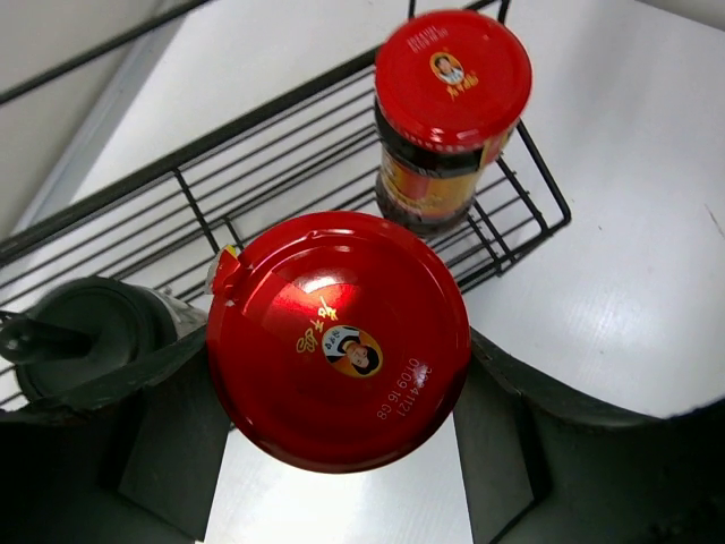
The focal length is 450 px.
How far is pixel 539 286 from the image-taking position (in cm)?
44.4

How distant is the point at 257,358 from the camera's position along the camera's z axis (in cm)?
11.1

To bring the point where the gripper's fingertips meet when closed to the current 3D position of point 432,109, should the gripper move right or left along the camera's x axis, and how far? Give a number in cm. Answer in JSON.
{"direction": "right", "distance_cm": 3.4}

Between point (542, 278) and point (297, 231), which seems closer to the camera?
point (297, 231)

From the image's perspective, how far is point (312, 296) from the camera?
114 mm

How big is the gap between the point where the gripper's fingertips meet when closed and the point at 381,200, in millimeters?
150

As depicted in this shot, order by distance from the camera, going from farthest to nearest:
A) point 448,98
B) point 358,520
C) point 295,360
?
point 448,98 → point 295,360 → point 358,520

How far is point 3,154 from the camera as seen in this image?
0.44 meters

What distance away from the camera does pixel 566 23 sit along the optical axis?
1.652 feet

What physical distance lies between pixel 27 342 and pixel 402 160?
165 mm

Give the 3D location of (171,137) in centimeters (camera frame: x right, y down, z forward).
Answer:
(-20.9, -15.1, 48.3)

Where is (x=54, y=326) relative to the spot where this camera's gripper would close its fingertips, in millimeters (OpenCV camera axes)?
(-111, 3, 17)

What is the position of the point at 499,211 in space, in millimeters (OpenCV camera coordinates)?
(141, -67, 460)

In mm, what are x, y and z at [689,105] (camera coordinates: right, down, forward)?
(357, -186, 481)

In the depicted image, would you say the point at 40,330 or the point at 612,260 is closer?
the point at 40,330

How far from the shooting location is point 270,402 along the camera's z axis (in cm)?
7.7

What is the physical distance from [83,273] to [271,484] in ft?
1.58

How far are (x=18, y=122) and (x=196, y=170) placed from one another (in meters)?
0.18

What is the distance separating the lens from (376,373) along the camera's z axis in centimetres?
9.4

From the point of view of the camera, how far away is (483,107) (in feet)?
0.59

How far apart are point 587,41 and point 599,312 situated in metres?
0.31

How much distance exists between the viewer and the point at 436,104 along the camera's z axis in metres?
0.18

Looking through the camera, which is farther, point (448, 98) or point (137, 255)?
point (137, 255)

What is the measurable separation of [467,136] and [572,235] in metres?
0.33

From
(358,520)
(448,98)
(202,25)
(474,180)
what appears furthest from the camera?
(202,25)

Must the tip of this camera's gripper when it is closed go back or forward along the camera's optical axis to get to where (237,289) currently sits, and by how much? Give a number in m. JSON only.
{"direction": "back", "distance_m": 0.038}

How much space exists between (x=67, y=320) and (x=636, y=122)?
54.5 cm
